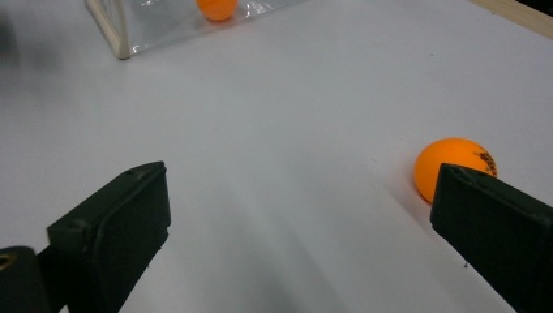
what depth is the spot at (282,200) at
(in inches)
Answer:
6.6 inches.
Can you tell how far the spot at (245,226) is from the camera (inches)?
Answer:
6.3 inches.
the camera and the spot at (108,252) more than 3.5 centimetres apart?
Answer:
Yes.
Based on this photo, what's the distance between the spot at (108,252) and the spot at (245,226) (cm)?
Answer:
10.3 centimetres.
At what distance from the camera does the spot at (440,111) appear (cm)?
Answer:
21.2 centimetres.
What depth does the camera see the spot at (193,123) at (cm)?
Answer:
20.1 centimetres.
